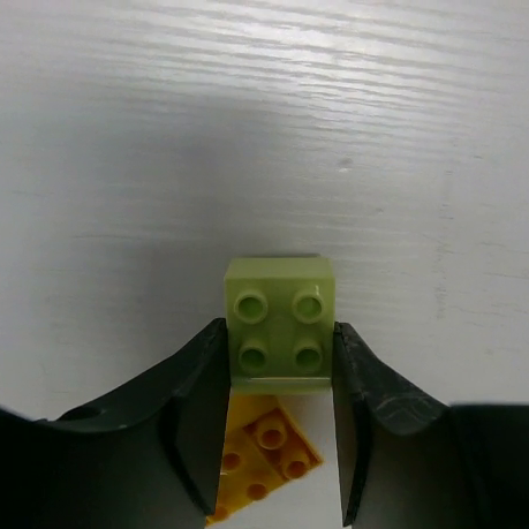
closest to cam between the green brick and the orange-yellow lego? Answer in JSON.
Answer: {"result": "green brick"}
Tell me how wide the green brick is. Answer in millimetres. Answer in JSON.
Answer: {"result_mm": 31}
